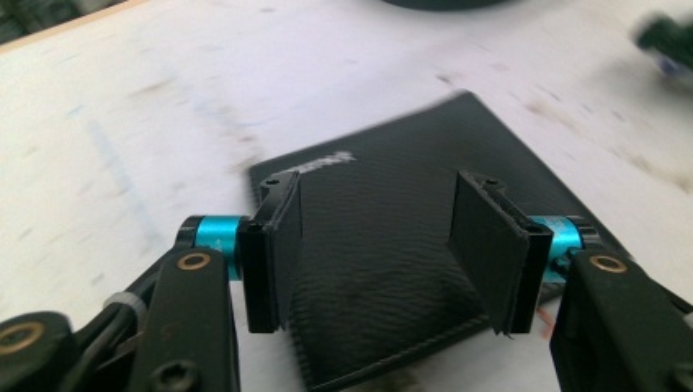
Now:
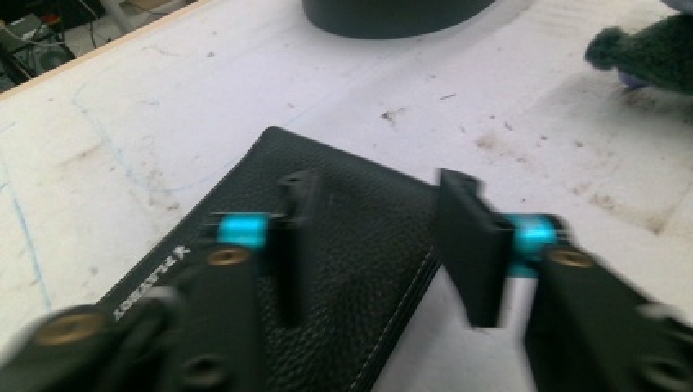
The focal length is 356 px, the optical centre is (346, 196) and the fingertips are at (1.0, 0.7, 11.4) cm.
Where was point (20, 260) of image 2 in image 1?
[105, 173]
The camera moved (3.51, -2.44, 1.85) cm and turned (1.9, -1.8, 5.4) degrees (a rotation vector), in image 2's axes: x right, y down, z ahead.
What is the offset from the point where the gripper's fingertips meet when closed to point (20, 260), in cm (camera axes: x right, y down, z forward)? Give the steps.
Same point in image 1: (105, 173)
Lens distortion: small
Without the rotation = (105, 173) rotated by (-1.9, 1.8, -5.4) degrees = (121, 207)
Parallax in x = 121 - 20 = 101 px
Pixels from centre = 121 - 346 = -225 px
Depth = (focal length · move right - pixels from centre · move ahead) / parallax = (356 · 3.51 - (-225) · 1.85) / 101 = (1249.56 - (-416.25)) / 101 = 1665.81 / 101 = 16.5 cm
Right of the camera ≈ -15.3 cm
Down from the camera ≈ 3.0 cm
Offset = (right, down, depth) - fingertips = (-15.3, 3.0, 16.5) - (1.0, 0.7, 11.4) = (-16.3, 2.3, 5.1) cm
Is that point where the fingertips would close? no
